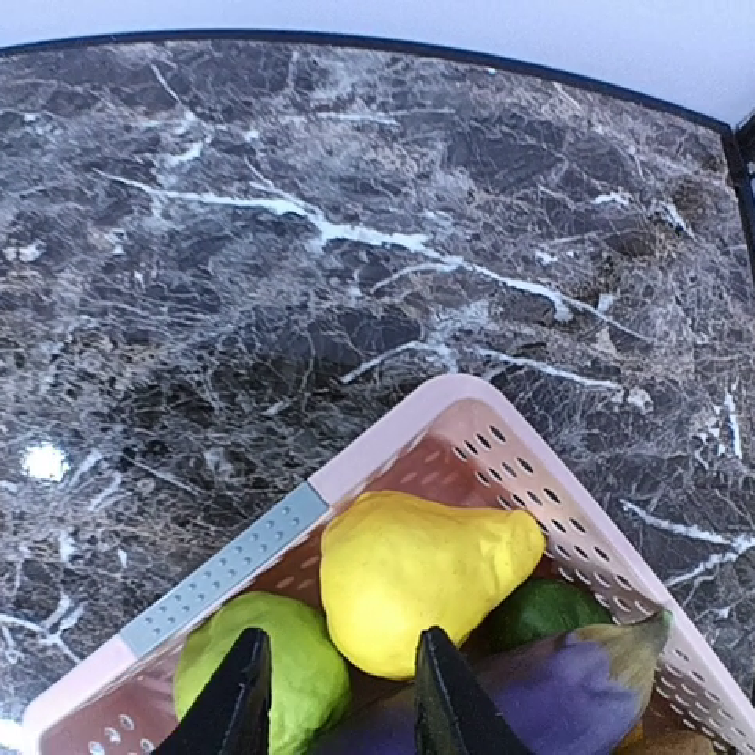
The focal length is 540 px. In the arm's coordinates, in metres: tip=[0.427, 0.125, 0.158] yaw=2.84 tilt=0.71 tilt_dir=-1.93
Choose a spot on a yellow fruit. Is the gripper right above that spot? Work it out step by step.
Yellow fruit: pixel (414, 565)
Spot straight below the gripper: (334, 594)
Error right in the image ≈ 0.026 m
Error up in the image ≈ 0.010 m
Image right, in the arm's axes = (cos(yaw), sin(yaw)) = (cos(2.84), sin(2.84)) = (-0.955, 0.297)
Image up, in the arm's axes = (-sin(yaw), cos(yaw)) = (-0.297, -0.955)
Move = error right × image right + error up × image up = 0.026 × (-0.955, 0.297) + 0.010 × (-0.297, -0.955) = (-0.028, -0.002) m
Goal = tip + move = (0.427, 0.125) + (-0.028, -0.002) = (0.399, 0.123) m
Length of the move = √((-0.028)² + (-0.002)²) = 0.028 m
Lined up (within 0.02 m)? 0.028 ≥ 0.02, so no
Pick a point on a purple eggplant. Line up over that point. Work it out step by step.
Purple eggplant: pixel (571, 691)
Spot straight below the gripper: (334, 594)
Error right in the image ≈ 0.069 m
Error up in the image ≈ -0.030 m
Image right, in the arm's axes = (cos(yaw), sin(yaw)) = (cos(2.84), sin(2.84)) = (-0.955, 0.297)
Image up, in the arm's axes = (-sin(yaw), cos(yaw)) = (-0.297, -0.955)
Move = error right × image right + error up × image up = 0.069 × (-0.955, 0.297) + (-0.030) × (-0.297, -0.955) = (-0.057, 0.049) m
Goal = tip + move = (0.427, 0.125) + (-0.057, 0.049) = (0.370, 0.174) m
Length of the move = √((-0.057)² + 0.049²) = 0.075 m
Lined up before the move (within 0.02 m)? 0.075 ≥ 0.02, so no
